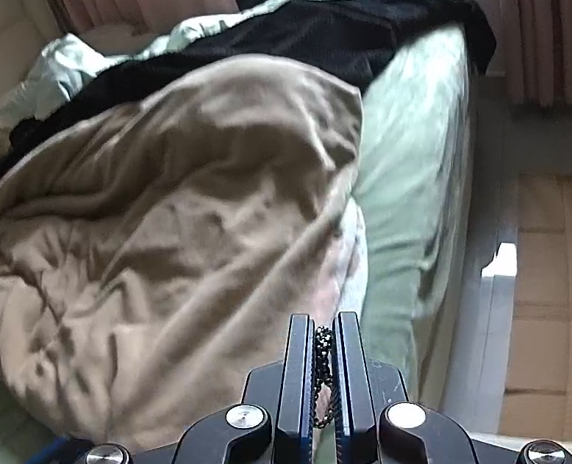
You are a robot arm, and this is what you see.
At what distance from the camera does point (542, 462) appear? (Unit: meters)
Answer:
0.061 meters
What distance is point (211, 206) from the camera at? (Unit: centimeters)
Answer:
53.0 centimeters
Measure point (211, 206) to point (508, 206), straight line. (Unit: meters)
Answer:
0.895 meters
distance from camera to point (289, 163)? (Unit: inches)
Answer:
22.1 inches
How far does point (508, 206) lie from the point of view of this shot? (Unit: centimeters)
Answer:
110.9 centimeters
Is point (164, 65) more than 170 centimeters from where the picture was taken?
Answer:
no
